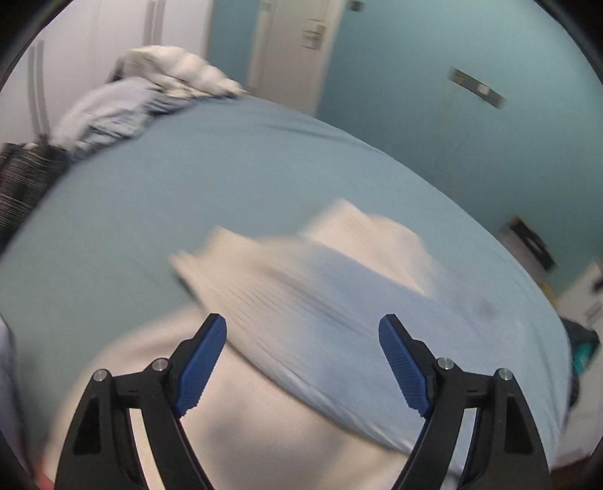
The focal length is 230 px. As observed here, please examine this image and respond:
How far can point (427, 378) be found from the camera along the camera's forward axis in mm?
64

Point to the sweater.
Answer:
(241,426)

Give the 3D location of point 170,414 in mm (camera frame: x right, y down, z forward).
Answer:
(-37, 45, 47)

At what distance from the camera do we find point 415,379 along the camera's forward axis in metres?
0.07

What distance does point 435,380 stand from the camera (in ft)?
0.21

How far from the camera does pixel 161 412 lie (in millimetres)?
46

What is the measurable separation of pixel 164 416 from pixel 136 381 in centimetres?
2.1

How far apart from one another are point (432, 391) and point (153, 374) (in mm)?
96

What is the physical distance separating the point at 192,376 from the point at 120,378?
0.03 meters

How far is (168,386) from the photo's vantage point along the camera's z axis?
6.0cm

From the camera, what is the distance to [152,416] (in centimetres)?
4.4

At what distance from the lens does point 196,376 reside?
74mm

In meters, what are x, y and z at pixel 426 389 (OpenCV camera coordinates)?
(0.041, 0.045, 0.061)

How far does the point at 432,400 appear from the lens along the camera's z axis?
0.06 meters
